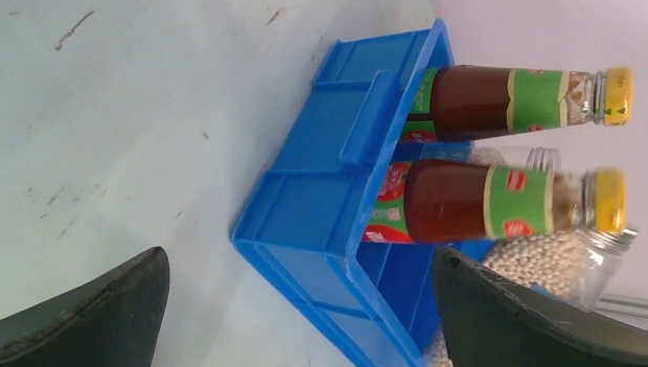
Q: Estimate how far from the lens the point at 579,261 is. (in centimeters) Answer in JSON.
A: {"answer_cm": 26.8}
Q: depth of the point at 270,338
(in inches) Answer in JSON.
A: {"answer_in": 12.0}
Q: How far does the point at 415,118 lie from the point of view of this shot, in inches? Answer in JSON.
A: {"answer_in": 12.1}
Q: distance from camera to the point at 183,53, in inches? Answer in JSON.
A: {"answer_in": 9.2}
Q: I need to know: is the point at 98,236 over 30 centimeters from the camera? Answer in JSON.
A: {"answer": false}
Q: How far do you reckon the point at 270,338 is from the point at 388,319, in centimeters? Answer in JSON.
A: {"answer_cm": 9.0}
